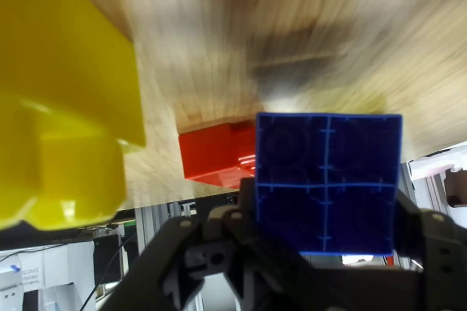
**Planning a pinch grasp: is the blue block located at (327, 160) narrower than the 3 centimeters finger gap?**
No.

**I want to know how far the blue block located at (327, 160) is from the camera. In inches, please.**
5.3

